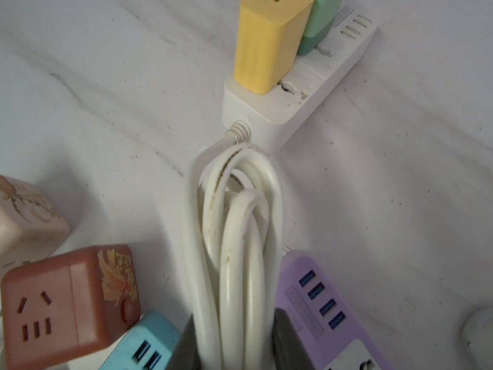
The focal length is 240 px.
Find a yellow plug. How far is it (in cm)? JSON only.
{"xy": [275, 6], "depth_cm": 13.1}
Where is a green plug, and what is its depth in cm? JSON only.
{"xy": [314, 33], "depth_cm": 16.0}
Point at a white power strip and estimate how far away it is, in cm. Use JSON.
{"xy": [273, 113], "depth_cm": 15.2}
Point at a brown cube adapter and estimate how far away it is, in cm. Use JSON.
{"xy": [71, 299], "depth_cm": 14.0}
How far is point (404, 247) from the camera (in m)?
0.203
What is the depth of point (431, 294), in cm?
19.6
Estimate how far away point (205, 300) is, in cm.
7.6
